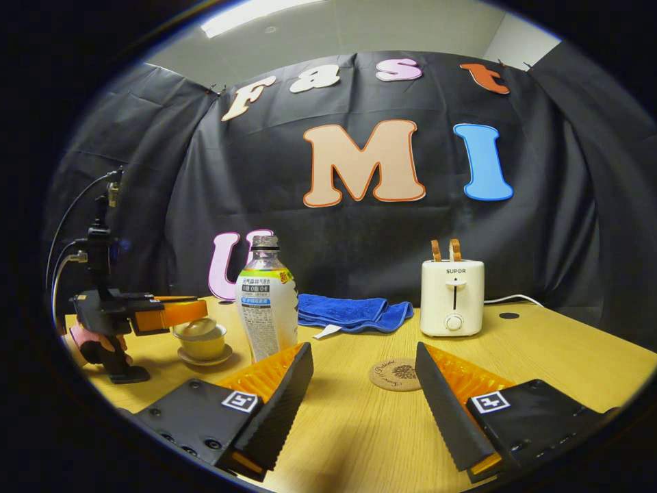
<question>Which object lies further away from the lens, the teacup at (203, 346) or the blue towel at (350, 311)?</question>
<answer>That would be the blue towel.</answer>
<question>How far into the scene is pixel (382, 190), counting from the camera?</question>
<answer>Pixel (382, 190) sits about 618 millimeters away.</answer>
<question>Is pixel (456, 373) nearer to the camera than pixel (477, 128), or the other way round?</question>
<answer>Going with pixel (456, 373).</answer>
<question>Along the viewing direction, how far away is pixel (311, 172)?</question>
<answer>Somewhere near 695 millimeters.</answer>
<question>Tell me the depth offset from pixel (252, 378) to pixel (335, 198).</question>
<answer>It's 579 millimeters deeper.</answer>
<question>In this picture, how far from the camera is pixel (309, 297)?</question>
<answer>Roughly 713 millimeters from the viewpoint.</answer>
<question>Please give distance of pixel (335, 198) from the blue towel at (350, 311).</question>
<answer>Best guess: 387 millimeters.</answer>
